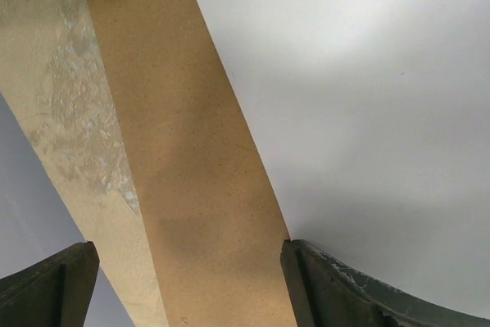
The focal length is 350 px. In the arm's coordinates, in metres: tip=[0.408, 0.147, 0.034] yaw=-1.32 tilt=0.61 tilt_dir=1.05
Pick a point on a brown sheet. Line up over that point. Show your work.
Brown sheet: pixel (216, 231)
Going straight down, the gripper lands at: (216, 224)
Gap right in the image ≈ 0.000 m
Gap up in the image ≈ -0.004 m
Image right, in the arm's axes = (cos(yaw), sin(yaw)) = (cos(-1.32), sin(-1.32)) = (0.248, -0.969)
Image up, in the arm's axes = (-sin(yaw), cos(yaw)) = (0.969, 0.248)
Move = gap right · image right + gap up · image up = 0.000 · (0.248, -0.969) + (-0.004) · (0.969, 0.248) = (-0.004, -0.001) m
Goal = tip + move = (0.408, 0.147) + (-0.004, -0.001) = (0.404, 0.146) m
Length of the move = √((-0.004)² + (-0.001)²) = 0.004 m
Lined up to begin with (within 0.02 m)? 0.004 < 0.02, so yes
